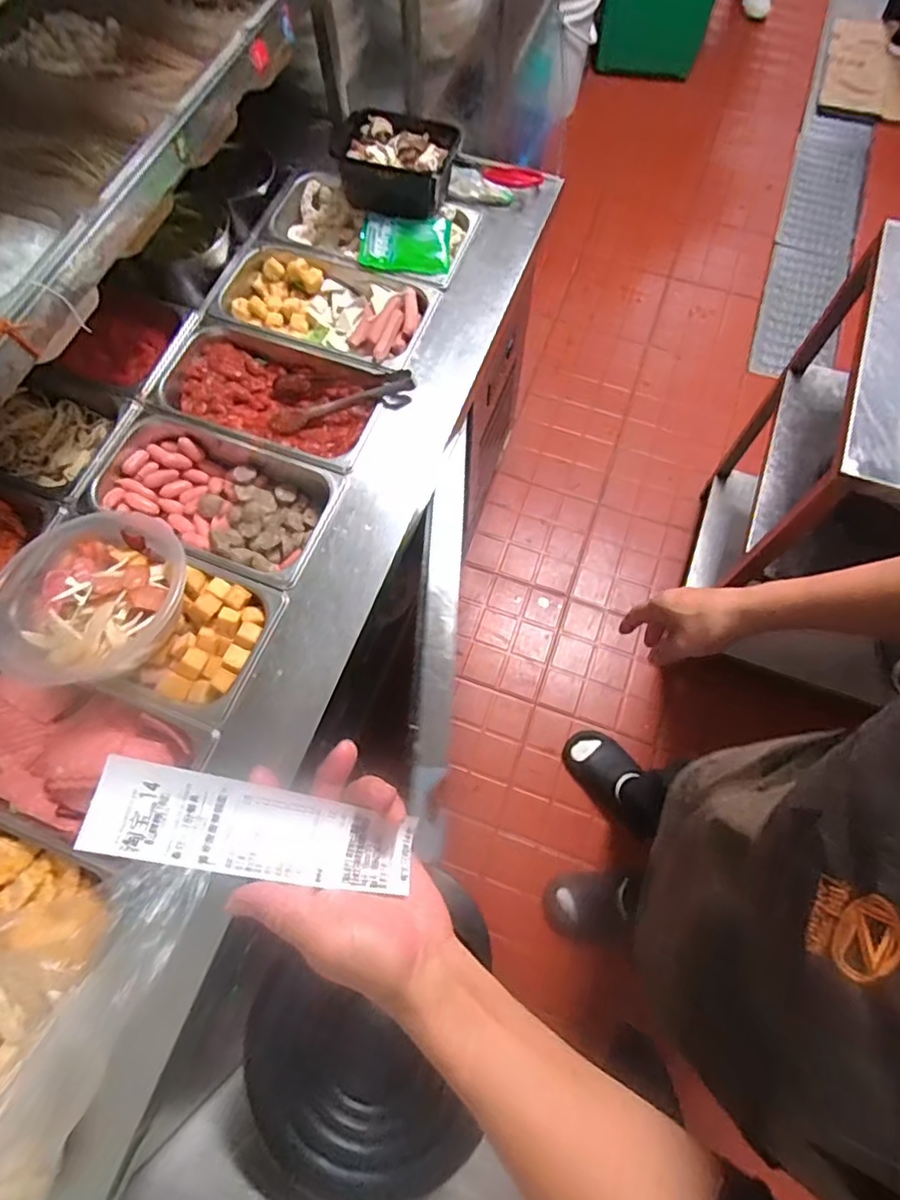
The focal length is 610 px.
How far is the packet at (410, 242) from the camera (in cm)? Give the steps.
Edge pixels: (359, 244), (450, 247)
Actual span ≈ 14.0 cm
Span in pixels = √((450 − 359)² + (247 − 244)²) = 91 px
Depth = focal length × actual span ÷ span in pixels = 610 × 14.0 ÷ 91 = 93.8 cm
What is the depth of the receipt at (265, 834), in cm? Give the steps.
Edge pixels: (89, 802), (411, 861)
Actual span ≈ 20.5 cm
Span in pixels = √((411 − 89)² + (861 − 802)²) = 327 px
Depth = focal length × actual span ÷ span in pixels = 610 × 20.5 ÷ 327 = 38.2 cm
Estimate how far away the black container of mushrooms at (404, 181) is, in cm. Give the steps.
Edge pixels: (330, 151), (458, 151)
Actual span ≈ 19.8 cm
Span in pixels = 458 − 330 = 128 px
Depth = focal length × actual span ÷ span in pixels = 610 × 19.8 ÷ 128 = 94.4 cm
